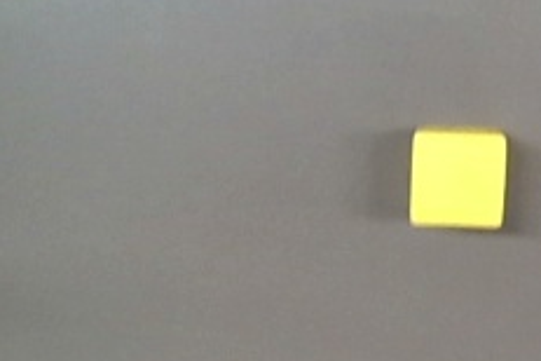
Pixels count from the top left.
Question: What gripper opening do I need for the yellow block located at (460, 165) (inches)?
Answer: 1.9 in

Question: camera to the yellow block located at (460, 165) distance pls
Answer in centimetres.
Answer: 47.8 cm

